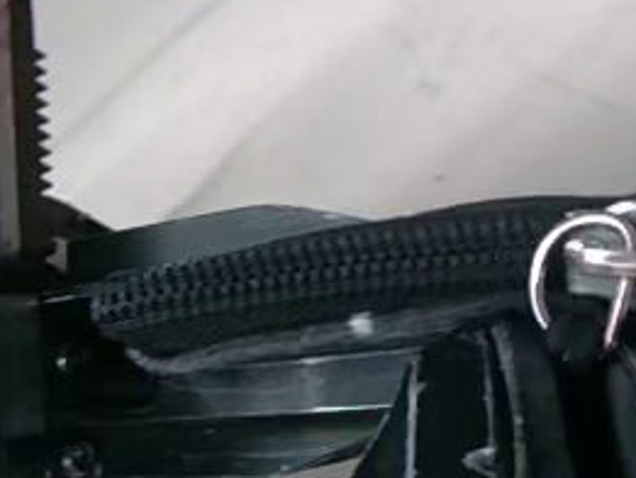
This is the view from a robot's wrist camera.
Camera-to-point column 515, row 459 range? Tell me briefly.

Somewhere near 6.8 centimetres.

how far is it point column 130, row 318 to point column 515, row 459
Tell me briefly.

Just about 6.0 centimetres.

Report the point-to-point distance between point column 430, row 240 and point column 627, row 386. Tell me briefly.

Straight line: 2.4 centimetres.

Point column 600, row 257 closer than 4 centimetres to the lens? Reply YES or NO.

NO

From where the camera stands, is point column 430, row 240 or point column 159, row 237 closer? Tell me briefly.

Going with point column 430, row 240.

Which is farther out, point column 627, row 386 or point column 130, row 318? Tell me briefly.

Looks like point column 130, row 318.

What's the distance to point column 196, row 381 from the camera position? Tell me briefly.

Roughly 12.3 centimetres from the viewpoint.

